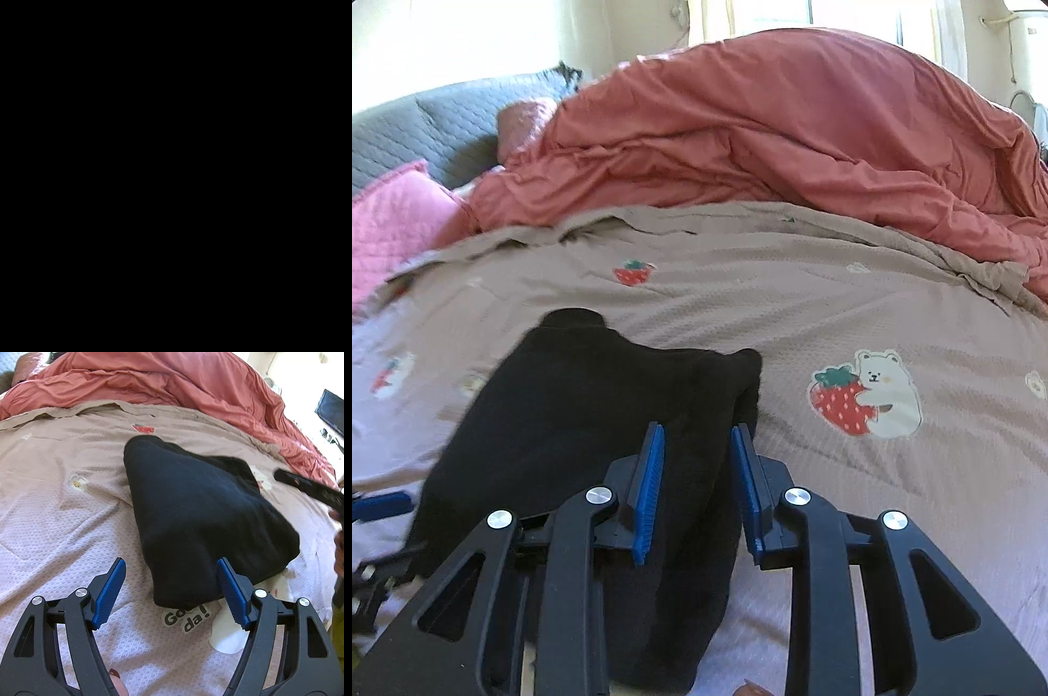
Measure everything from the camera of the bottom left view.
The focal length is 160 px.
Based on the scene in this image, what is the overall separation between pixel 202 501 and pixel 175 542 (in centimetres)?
4.6

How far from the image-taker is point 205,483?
157mm

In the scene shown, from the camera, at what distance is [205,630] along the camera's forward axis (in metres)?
0.129

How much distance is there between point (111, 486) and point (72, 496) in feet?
0.185

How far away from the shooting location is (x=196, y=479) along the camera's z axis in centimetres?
15.9

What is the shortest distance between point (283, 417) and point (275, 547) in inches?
36.82

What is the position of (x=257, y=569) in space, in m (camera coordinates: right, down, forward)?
(0.083, 0.045, 0.139)

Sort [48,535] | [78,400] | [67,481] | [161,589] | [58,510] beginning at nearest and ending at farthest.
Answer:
[161,589]
[48,535]
[58,510]
[67,481]
[78,400]

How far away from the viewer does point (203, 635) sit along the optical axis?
0.408ft

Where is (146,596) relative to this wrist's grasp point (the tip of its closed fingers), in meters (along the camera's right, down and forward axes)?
(-0.022, 0.034, 0.007)

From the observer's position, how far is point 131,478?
0.175 metres

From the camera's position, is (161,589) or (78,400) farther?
(78,400)

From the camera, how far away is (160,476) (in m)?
0.158

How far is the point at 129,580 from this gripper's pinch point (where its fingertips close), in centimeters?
4.5

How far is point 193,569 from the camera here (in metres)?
0.118

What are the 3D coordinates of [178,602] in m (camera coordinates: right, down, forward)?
(0.006, 0.060, 0.115)

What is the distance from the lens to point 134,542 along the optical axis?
0.171 m

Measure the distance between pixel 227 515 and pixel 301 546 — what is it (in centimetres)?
23.1

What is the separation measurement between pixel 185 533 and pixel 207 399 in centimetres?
57.3

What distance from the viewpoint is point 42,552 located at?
0.426 feet

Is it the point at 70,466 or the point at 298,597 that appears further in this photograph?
the point at 70,466

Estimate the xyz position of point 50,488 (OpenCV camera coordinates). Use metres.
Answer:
(-0.173, -0.050, 0.180)

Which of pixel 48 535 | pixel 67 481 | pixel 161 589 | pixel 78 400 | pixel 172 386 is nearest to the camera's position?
pixel 161 589

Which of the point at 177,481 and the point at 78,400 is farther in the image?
the point at 78,400

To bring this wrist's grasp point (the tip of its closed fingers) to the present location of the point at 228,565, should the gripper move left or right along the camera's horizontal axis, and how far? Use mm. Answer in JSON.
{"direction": "right", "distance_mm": 38}

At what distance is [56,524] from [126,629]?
0.443 ft

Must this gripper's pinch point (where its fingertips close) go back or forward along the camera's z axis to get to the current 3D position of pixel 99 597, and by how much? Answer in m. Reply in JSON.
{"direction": "back", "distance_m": 0.061}
